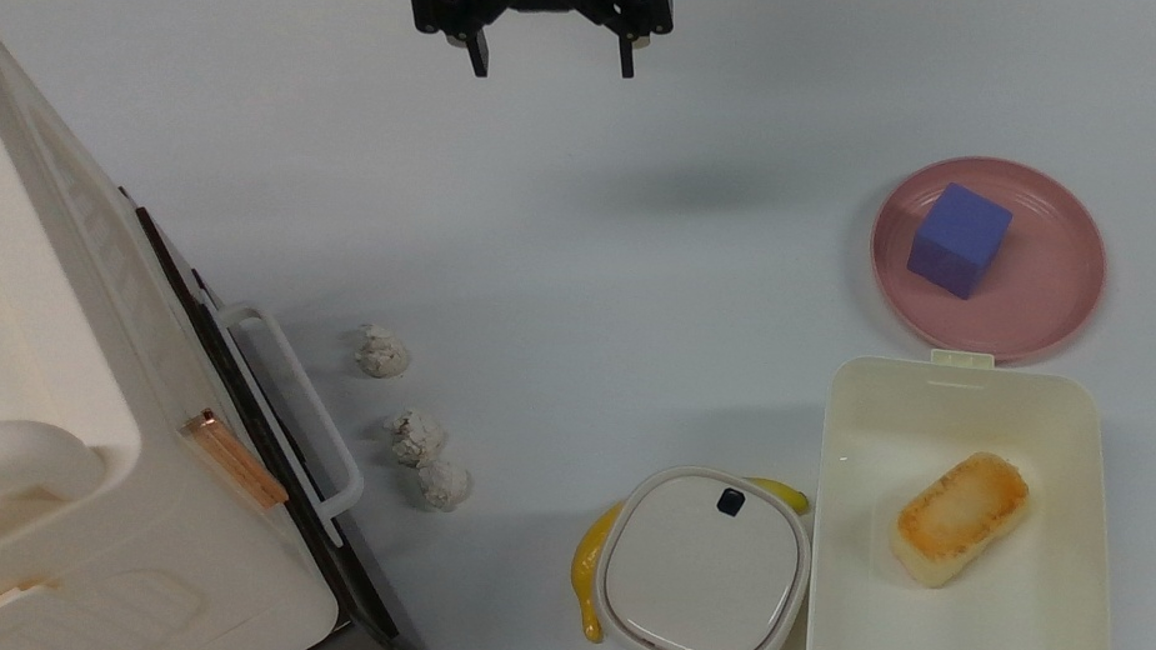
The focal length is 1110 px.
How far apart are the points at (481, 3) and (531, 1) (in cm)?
2.9
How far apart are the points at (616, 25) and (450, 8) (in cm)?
10.1
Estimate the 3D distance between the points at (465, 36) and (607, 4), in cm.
9.1
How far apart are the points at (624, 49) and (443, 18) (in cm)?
10.9
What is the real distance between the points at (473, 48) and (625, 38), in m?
0.095
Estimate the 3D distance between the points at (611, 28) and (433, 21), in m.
0.106
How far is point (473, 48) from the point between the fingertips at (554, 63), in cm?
5.5
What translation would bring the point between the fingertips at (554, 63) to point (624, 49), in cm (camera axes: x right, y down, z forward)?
4.8, 0.0, -2.9
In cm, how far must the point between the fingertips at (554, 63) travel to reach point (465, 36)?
6.4
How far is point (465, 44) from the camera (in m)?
0.690
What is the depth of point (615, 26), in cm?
67.0
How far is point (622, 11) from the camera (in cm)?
67.9
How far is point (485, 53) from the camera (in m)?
0.711
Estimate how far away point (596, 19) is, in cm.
65.6
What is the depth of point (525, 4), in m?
0.652
